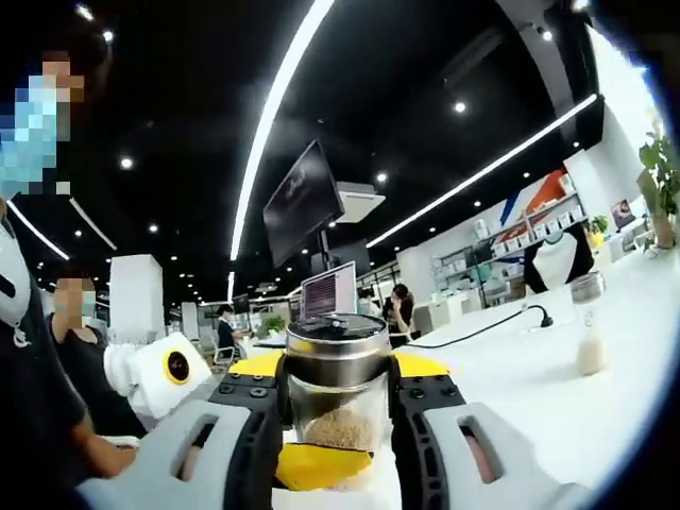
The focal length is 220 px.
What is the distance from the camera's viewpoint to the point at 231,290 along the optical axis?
18.862 feet

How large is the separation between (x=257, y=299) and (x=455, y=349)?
6200 mm

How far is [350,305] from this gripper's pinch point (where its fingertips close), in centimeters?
68.2

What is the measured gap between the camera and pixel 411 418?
0.06 m

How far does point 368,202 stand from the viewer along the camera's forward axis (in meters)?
3.36

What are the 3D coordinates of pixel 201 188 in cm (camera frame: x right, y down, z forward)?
(-205.7, -99.4, 282.0)

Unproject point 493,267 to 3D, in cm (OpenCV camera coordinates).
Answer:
(349.3, 28.2, 417.9)

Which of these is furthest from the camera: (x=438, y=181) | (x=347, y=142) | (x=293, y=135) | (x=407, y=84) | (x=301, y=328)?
(x=438, y=181)

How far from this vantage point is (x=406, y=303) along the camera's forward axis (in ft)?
7.84

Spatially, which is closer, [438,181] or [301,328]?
[301,328]

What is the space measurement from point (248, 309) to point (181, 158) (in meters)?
2.96

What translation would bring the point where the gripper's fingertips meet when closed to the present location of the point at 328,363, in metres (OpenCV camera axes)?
(-0.015, -0.009, -0.041)

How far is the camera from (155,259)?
395.6cm

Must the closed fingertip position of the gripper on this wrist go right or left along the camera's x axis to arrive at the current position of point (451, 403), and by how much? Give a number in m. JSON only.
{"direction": "right", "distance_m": 0.027}

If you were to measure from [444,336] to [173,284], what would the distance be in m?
6.71

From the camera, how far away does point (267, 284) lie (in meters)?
6.00

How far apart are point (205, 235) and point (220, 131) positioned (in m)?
2.60

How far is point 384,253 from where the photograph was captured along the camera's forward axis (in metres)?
5.80

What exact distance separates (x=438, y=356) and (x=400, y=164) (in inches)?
131.36

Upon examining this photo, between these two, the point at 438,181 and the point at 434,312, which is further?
the point at 438,181

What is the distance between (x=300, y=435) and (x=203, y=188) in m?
3.56

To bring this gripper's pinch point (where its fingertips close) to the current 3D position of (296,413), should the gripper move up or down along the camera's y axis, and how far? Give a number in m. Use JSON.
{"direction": "down", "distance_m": 0.027}

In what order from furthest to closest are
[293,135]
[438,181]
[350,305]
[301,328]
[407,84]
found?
1. [438,181]
2. [293,135]
3. [407,84]
4. [350,305]
5. [301,328]

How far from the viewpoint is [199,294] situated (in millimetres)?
5555

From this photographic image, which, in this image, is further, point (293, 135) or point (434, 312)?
point (434, 312)

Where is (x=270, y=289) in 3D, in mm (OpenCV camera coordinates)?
(-1893, 972, 6027)

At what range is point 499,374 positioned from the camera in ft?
0.83
